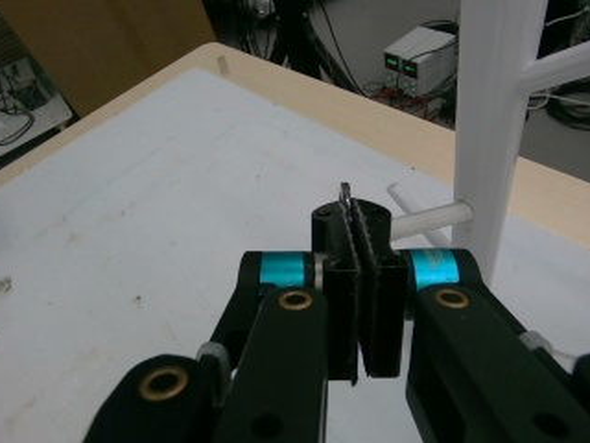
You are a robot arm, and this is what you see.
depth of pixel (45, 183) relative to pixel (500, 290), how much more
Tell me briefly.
Around 22.1cm deeper.

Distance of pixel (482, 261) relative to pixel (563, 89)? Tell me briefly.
Looks like 141.7cm.

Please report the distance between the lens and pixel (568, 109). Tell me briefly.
It's 119.5cm away.

